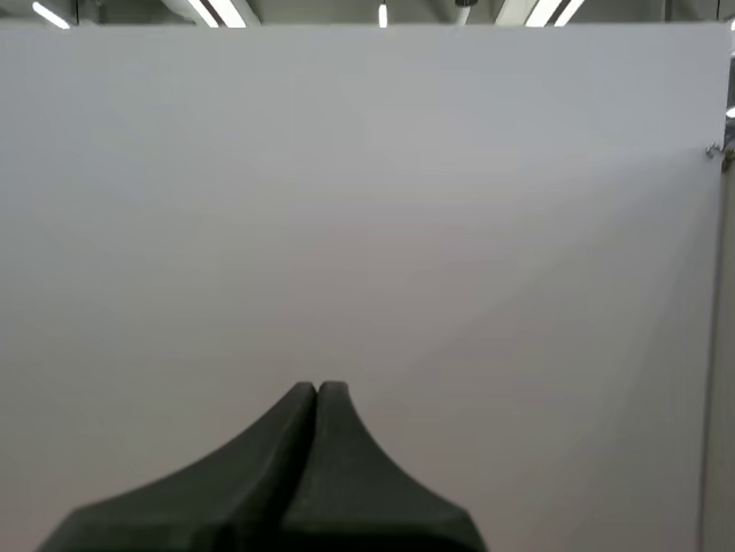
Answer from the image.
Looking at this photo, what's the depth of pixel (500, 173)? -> approximately 569 millimetres
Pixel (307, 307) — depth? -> approximately 597 millimetres
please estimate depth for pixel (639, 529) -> approximately 598 millimetres
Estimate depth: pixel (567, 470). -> approximately 599 millimetres
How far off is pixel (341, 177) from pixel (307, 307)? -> approximately 177 millimetres
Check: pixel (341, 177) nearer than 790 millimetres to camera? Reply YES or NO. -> YES
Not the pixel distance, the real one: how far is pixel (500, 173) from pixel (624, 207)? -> approximately 165 millimetres
